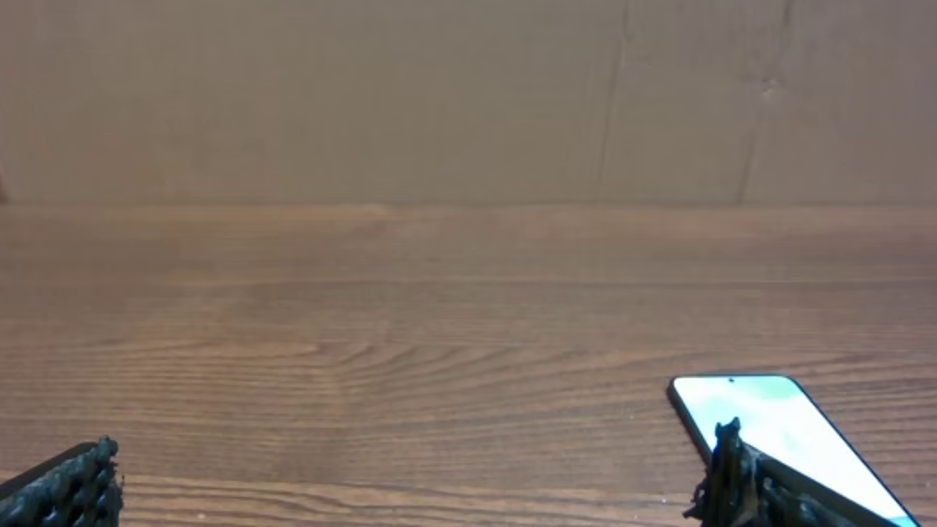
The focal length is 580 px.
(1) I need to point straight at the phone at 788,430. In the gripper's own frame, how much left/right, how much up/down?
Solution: Right 218 millimeters; down 144 millimeters.
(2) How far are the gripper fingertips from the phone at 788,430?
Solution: 314 millimeters.
